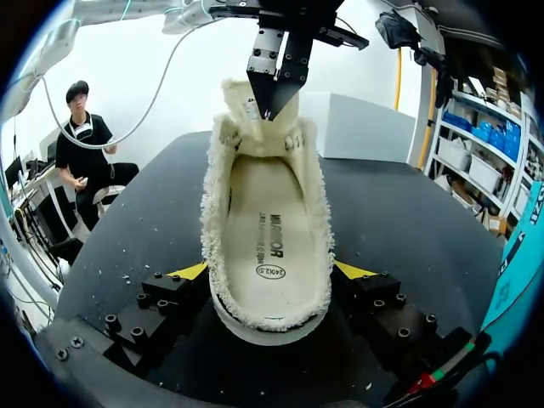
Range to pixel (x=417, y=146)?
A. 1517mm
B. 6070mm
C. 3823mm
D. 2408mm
A
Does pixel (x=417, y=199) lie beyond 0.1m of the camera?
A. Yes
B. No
A
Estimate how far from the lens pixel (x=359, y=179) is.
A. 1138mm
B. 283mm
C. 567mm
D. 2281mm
B
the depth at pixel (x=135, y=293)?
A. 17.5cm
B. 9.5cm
B
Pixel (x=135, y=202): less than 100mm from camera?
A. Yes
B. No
B
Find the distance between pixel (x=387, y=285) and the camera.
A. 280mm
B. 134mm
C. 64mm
C
